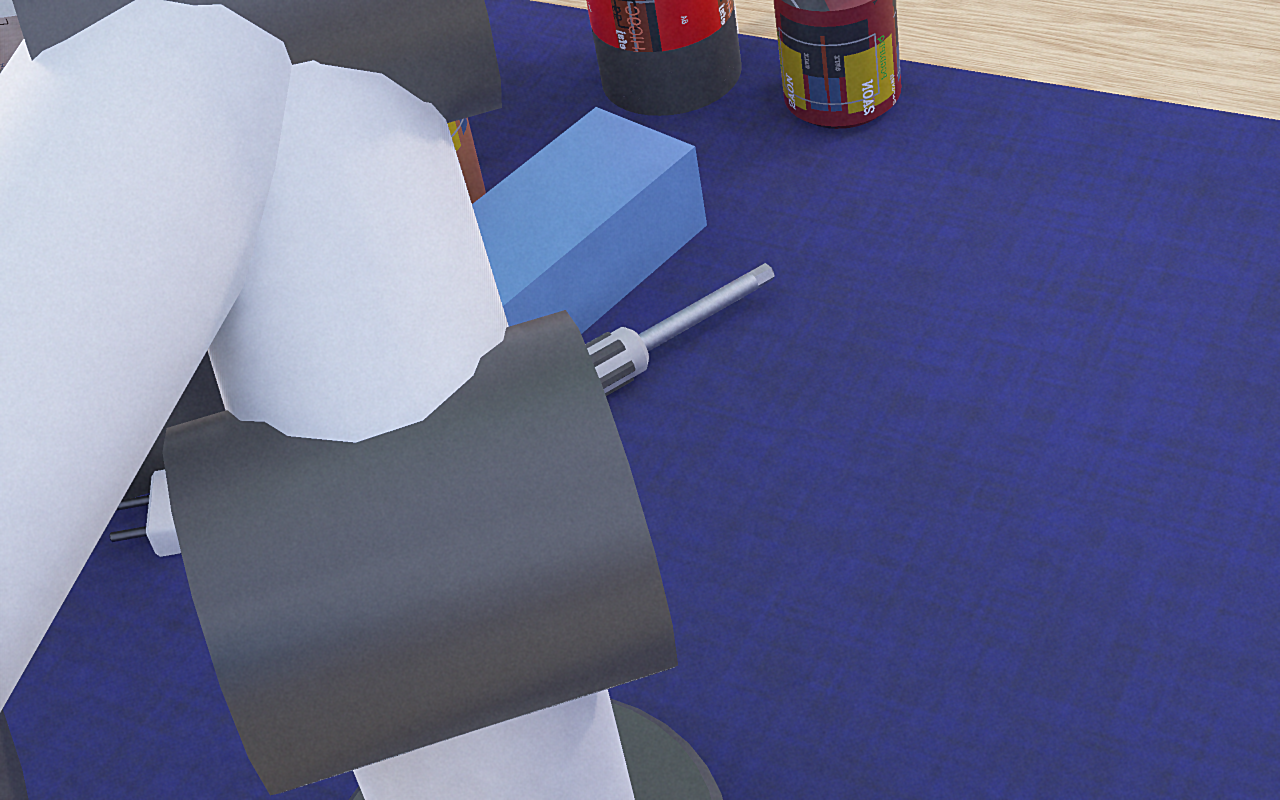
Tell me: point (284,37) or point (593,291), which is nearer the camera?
point (284,37)
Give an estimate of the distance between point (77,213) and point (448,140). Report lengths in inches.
4.7
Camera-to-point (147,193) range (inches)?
19.5
